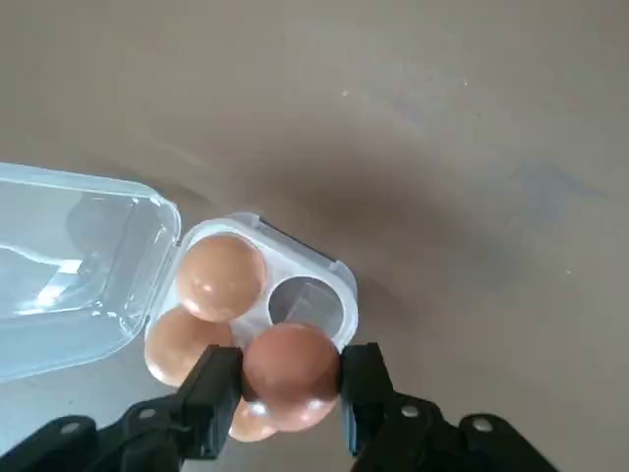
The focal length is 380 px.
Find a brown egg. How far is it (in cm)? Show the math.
Pixel: (221, 275)
Opposite edges: (201, 318), (241, 238)
Size in the image = sqrt((241 - 201)**2 + (318 - 238)**2) = 89 px
True size ~ 4.3 cm
Depth = focal length * true size / size in the image = 380 * 4.3 / 89 = 18.4 cm
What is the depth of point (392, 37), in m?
0.19
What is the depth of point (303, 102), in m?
0.20
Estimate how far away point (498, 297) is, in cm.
21.7
